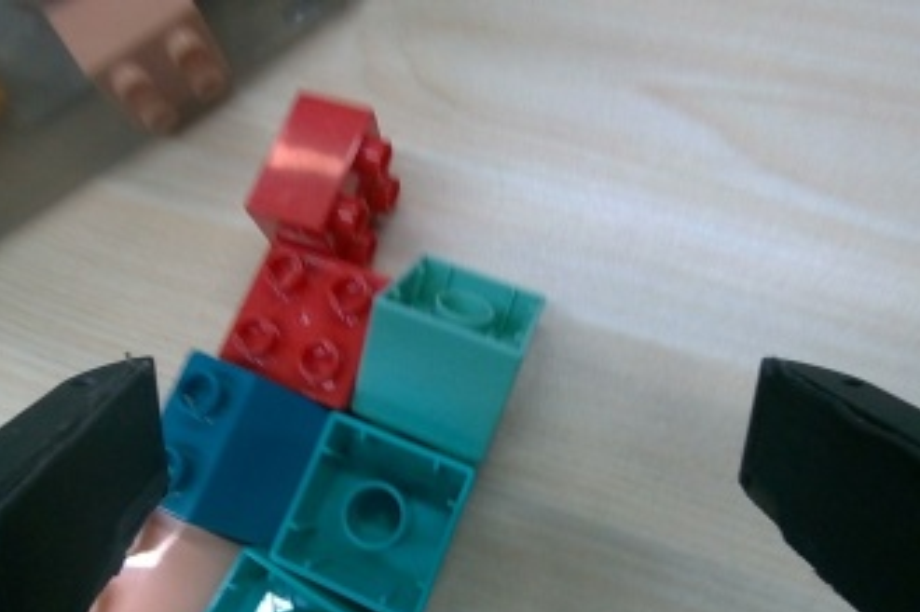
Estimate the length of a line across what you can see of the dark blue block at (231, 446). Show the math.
Physical size ≈ 3.1 cm
Edges: (196, 523), (263, 378)
Size in pixels = √((263 - 196)² + (523 - 378)²) = 160 px
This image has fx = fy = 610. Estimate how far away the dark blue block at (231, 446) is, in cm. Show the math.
Distance from the camera = focal length × physical size / size in pixels = 610 × 3.1 / 160 = 11.8 cm
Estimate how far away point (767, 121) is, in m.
0.157
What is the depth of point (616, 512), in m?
0.136
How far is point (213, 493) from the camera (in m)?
0.120
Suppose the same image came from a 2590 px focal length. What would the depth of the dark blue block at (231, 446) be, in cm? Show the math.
Distance from the camera = focal length × physical size / size in pixels = 2590 × 3.1 / 160 = 50.2 cm
